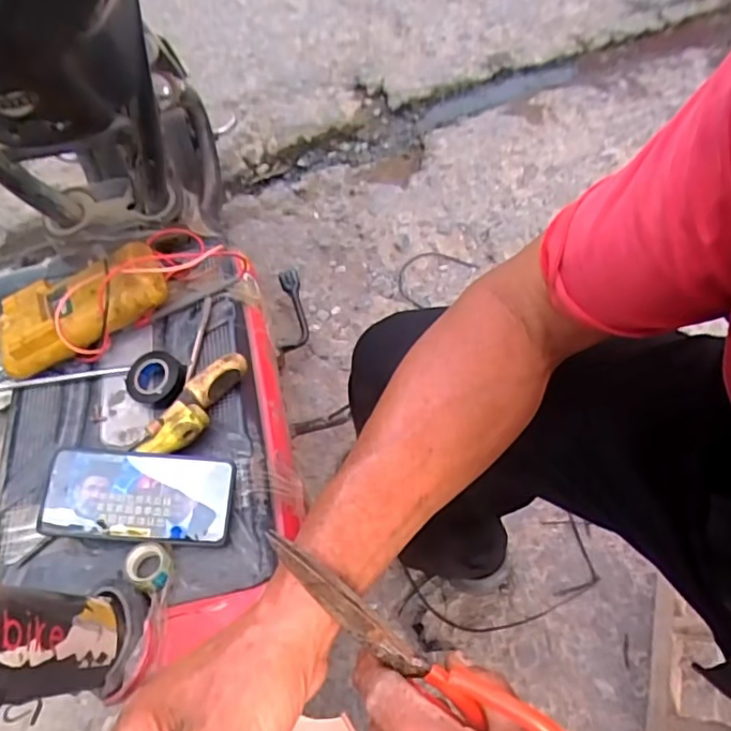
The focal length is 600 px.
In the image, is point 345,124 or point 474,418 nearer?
point 474,418

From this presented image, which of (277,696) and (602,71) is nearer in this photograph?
(277,696)

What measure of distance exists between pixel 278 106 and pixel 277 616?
5.034 ft

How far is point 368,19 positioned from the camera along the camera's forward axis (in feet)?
5.365

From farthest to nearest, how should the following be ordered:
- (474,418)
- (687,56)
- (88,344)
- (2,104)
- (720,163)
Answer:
(687,56) → (88,344) → (2,104) → (474,418) → (720,163)

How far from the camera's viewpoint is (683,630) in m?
0.757

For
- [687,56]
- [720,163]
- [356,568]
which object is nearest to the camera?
[720,163]

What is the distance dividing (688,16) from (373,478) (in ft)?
6.000

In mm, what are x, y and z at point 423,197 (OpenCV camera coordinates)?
(127, -364, 1303)

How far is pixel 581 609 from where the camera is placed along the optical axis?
0.806 metres

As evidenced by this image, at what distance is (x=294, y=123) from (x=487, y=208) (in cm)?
58.8

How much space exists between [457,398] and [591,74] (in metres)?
1.459

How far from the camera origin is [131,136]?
0.671 meters

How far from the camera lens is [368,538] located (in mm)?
329

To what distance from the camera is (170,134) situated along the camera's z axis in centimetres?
100.9

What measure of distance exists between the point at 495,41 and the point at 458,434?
156.3 centimetres

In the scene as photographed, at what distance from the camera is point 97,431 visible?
611 mm

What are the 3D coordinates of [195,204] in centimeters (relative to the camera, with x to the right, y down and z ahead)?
(-23.7, -22.5, 83.7)

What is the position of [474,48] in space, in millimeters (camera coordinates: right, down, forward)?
(281, -817, 1550)

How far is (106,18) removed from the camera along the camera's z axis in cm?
54.2

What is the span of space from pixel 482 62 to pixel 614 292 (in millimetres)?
1431

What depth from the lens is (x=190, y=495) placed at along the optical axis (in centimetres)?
54.2

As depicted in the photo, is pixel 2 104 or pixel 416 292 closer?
pixel 2 104
